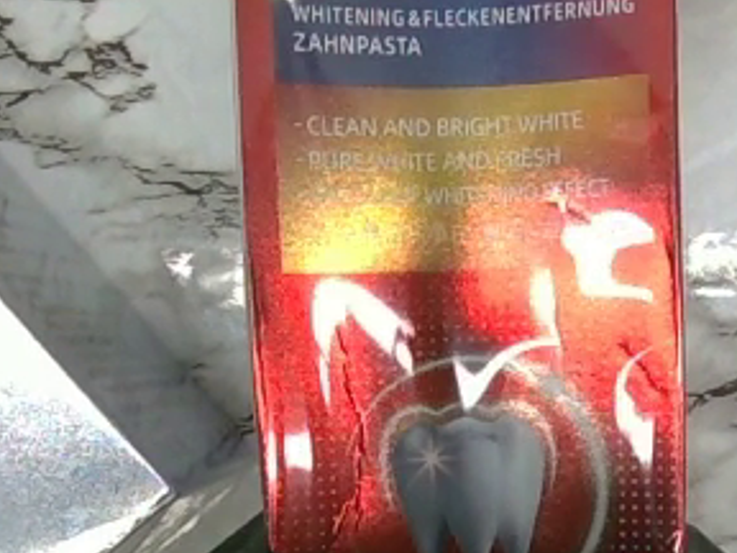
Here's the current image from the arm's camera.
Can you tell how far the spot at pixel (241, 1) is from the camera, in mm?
131 mm
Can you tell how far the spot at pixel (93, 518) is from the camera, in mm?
132 mm
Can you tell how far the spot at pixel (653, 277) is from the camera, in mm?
122 mm
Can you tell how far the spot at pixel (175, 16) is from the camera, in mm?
179 mm
